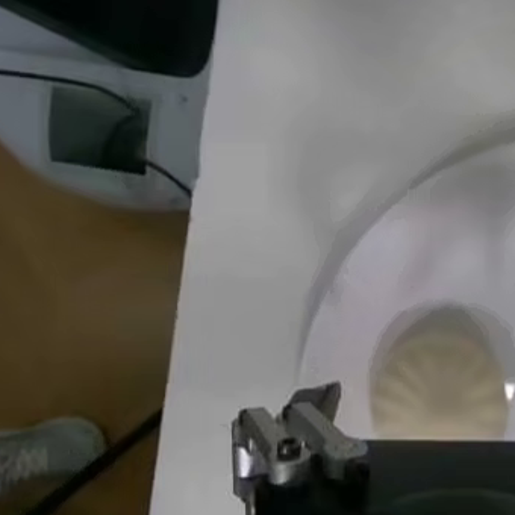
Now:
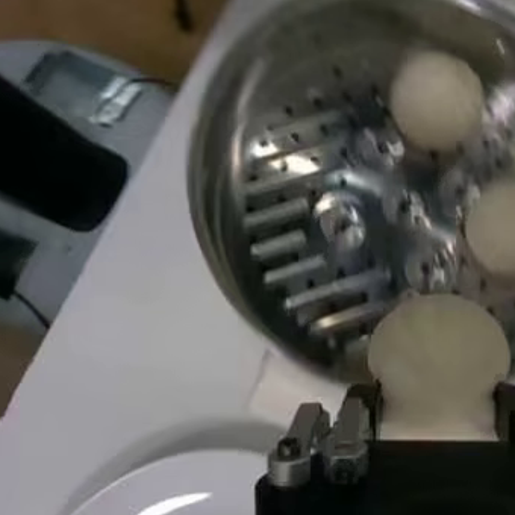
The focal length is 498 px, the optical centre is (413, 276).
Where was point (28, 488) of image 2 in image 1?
[260, 269]
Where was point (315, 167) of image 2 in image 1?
out of view
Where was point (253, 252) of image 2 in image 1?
out of view
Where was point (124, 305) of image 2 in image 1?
out of view
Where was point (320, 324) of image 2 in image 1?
out of view
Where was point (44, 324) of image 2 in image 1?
[187, 195]
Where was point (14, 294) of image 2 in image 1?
[147, 165]
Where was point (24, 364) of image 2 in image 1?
[182, 256]
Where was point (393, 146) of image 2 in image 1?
out of view
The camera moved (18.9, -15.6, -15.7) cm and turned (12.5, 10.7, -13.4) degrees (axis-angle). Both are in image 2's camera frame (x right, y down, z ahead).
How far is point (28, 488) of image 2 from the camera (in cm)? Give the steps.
Match in image 1: (260, 269)
Lens distortion: small
With the camera's turn undone = (260, 269) rotated by (-12.5, -10.7, 13.4) degrees = (141, 331)
Parallax in y = 331 - 488 = -157 px
Pixels from centre = 331 - 276 = 55 px
Depth = (focal length * move down - pixels from centre * move ahead) / parallax = (498 * (-15.6) - 55 * (-15.7)) / (-157) = (-7768.8 - (-863.5)) / (-157) = -6905.3 / (-157) = 44.0 cm
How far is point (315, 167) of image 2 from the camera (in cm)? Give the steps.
Match in image 1: out of view, so can't triangulate
Depth by eye ~ 38.9 cm
